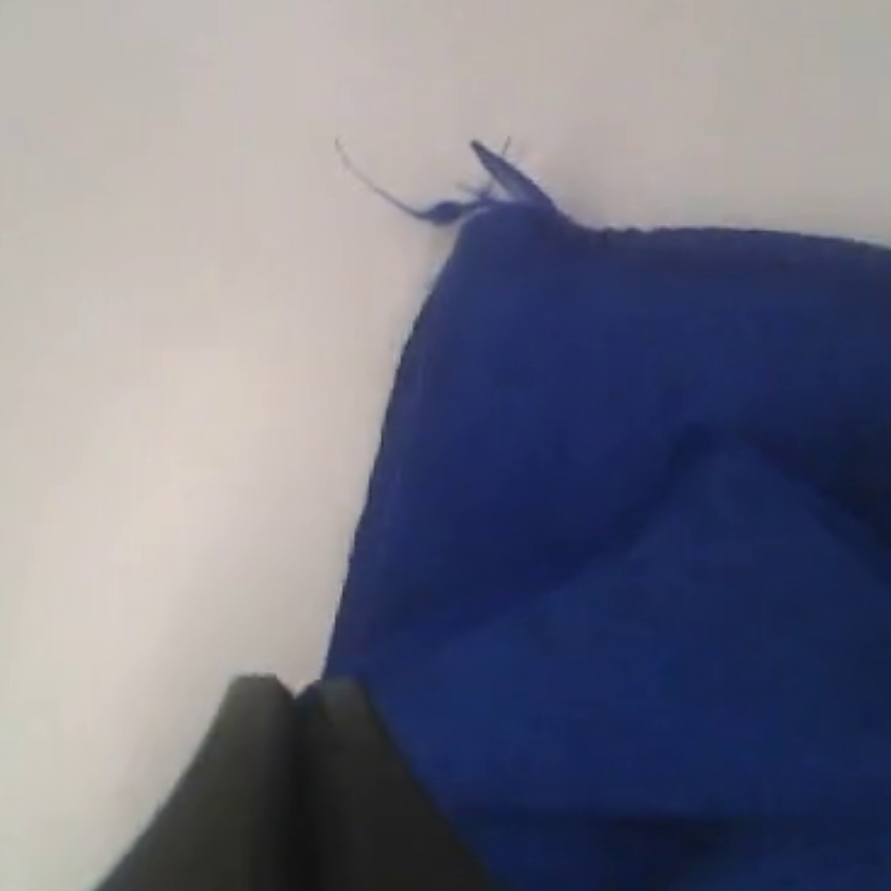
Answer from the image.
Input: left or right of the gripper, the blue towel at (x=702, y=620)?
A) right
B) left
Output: A
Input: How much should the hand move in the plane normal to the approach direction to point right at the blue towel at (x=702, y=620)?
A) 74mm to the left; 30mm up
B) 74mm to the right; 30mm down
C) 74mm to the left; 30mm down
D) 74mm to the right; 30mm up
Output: B
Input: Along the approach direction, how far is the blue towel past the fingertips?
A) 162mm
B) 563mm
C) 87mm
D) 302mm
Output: C
